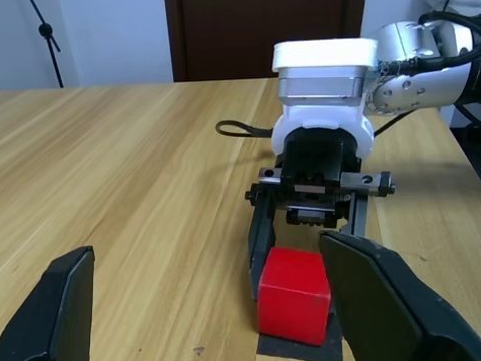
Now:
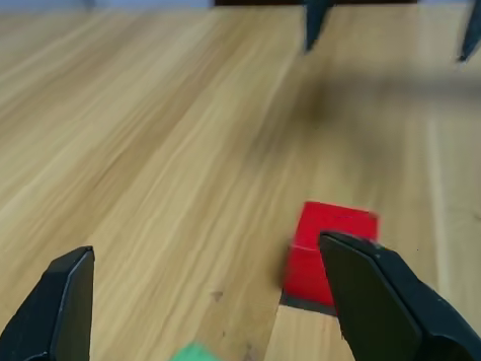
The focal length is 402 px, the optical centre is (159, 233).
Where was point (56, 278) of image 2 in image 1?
on the gripper
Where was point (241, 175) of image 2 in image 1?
[211, 236]
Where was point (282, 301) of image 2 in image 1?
[258, 351]
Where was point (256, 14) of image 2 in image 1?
[212, 90]
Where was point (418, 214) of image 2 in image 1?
hidden
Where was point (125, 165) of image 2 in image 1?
[103, 233]
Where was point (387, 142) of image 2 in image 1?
hidden
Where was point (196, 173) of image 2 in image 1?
[170, 237]
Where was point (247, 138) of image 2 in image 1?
[214, 202]
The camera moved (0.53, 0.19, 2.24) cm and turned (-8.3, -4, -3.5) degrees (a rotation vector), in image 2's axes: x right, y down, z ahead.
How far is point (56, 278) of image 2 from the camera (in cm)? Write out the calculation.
Same point in image 1: it moves with the camera, so can't triangulate
Depth by eye ≈ 9.7 cm
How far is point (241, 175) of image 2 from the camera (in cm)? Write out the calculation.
Same point in image 1: (211, 236)
Lens distortion: small
Without the rotation = (211, 236) rotated by (8.3, 4, 3.5) degrees = (242, 181)
Parallax in y = 181 - 175 = 6 px, too small to triangulate
Depth by eye ≈ 31.8 cm
